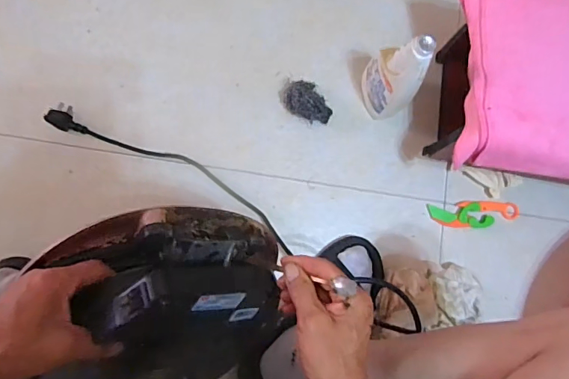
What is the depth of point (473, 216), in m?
0.76
